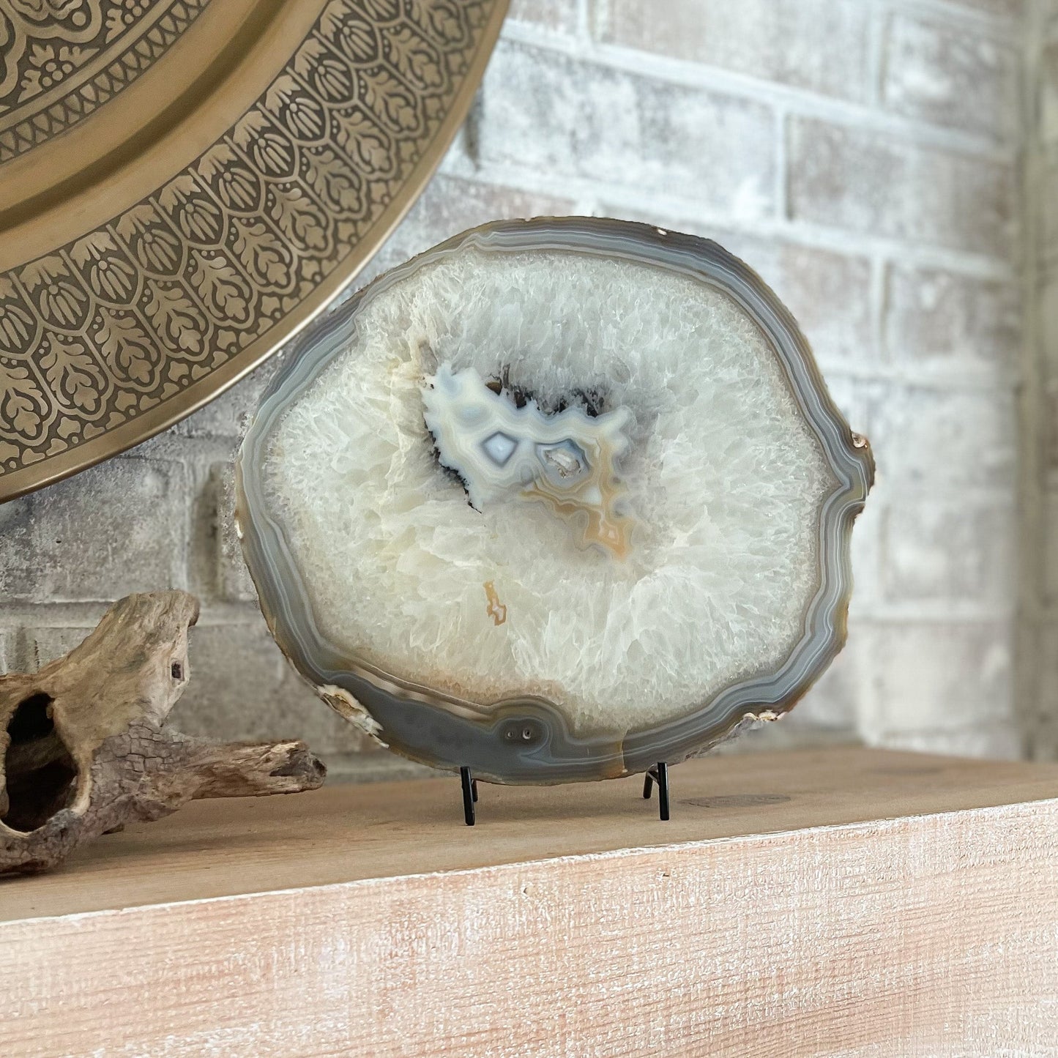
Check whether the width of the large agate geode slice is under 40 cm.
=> Yes.
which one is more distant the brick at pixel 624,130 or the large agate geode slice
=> The brick.
